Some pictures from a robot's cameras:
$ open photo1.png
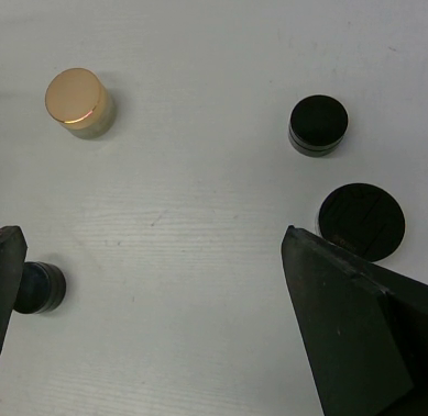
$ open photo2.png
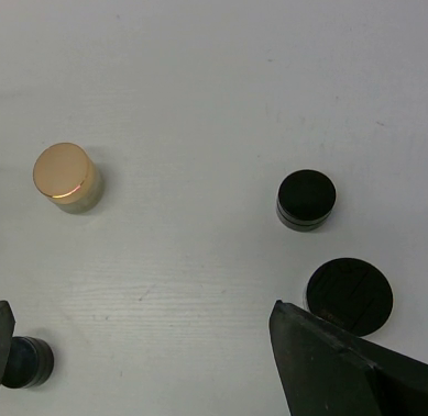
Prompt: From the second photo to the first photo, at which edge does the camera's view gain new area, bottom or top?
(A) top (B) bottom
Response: B

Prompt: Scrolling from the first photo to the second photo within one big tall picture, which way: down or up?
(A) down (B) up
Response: B

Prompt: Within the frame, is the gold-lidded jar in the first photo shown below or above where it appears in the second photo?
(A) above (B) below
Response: A

